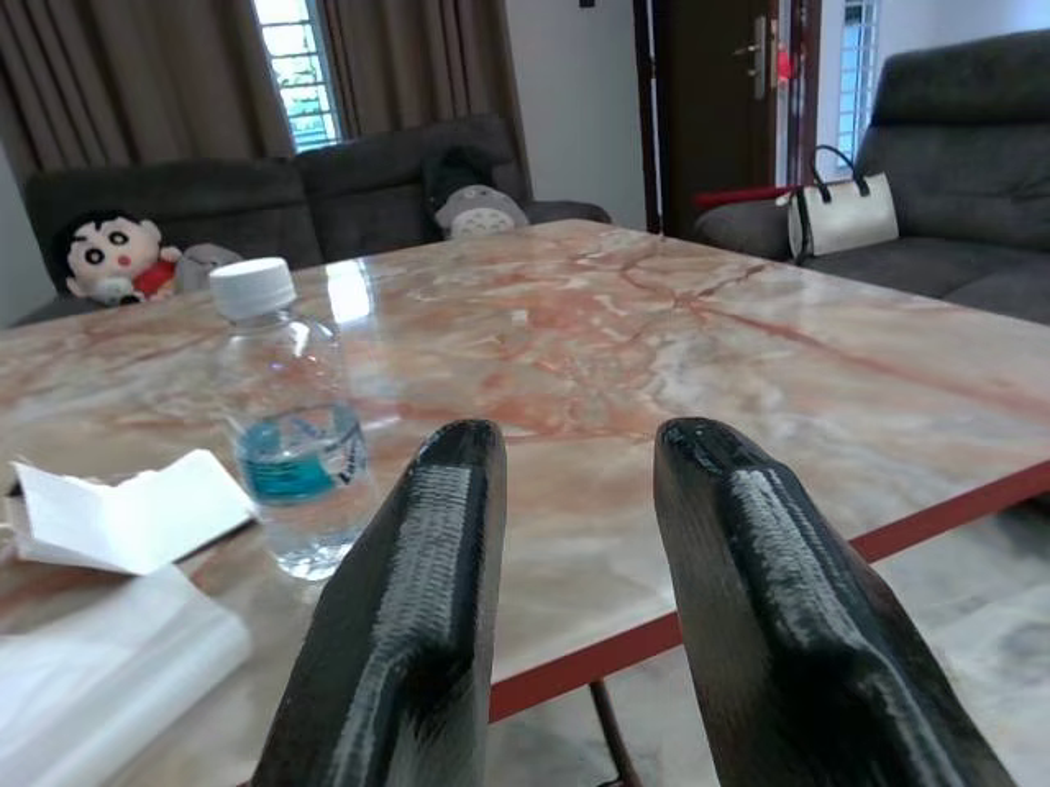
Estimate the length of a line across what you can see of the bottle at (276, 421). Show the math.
Real size ≈ 4.6 cm
Edges: (230, 433), (348, 403)
Apparent size = √((348 - 230)² + (433 - 403)²) = 122 px
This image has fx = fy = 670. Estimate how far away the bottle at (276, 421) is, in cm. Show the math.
Distance from the camera = focal length · real size / apparent size = 670 · 4.6 / 122 = 25.3 cm
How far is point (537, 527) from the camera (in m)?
0.30
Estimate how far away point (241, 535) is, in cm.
32.0
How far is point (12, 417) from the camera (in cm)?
52.5
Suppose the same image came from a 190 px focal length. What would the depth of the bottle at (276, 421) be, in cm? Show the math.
Distance from the camera = focal length · real size / apparent size = 190 · 4.6 / 122 = 7.2 cm
